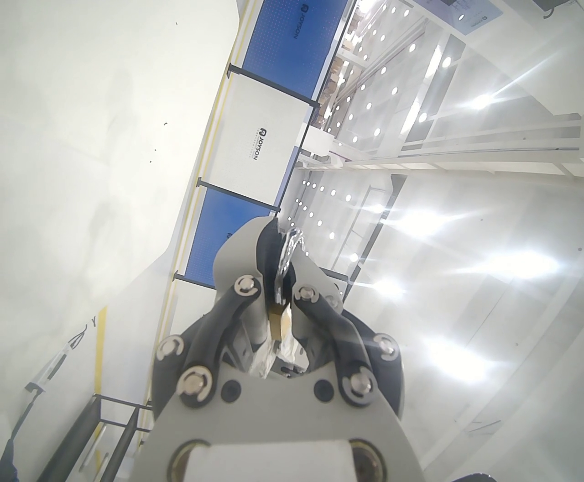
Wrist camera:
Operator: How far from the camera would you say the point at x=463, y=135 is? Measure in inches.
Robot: approximately 162.6 inches
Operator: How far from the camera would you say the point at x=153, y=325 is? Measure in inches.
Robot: approximately 121.8 inches
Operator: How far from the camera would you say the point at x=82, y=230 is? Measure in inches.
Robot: approximately 9.4 inches
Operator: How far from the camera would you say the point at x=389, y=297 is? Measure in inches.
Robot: approximately 198.0 inches
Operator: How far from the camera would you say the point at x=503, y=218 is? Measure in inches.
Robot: approximately 130.7 inches
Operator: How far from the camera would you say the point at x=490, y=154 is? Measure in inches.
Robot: approximately 138.5 inches
